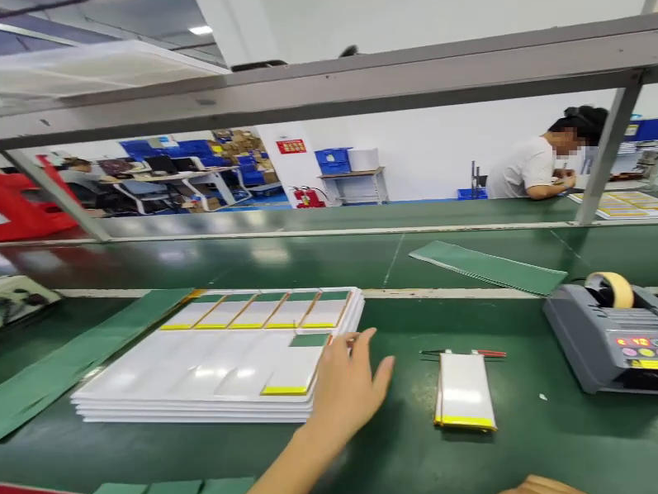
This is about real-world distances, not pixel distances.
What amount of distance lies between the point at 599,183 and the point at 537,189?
419mm

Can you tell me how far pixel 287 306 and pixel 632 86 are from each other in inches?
41.19

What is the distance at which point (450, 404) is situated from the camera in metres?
0.298

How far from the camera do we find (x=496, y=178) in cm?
128.3

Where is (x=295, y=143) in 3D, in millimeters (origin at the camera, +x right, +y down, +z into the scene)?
(-350, -1651, 3437)

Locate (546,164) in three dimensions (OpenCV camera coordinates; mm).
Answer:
(1028, -538, 1006)

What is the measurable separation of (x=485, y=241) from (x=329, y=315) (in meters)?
0.713

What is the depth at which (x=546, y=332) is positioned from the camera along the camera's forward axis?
36.5 cm

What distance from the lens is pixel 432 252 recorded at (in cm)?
72.4

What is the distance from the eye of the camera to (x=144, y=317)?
0.769m

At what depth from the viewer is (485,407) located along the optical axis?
278 millimetres

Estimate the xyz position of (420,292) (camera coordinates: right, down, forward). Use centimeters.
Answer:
(21.3, 14.4, 57.5)

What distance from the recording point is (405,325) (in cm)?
49.1

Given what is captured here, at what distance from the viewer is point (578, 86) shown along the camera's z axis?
1.449 ft

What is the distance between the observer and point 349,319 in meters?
0.510
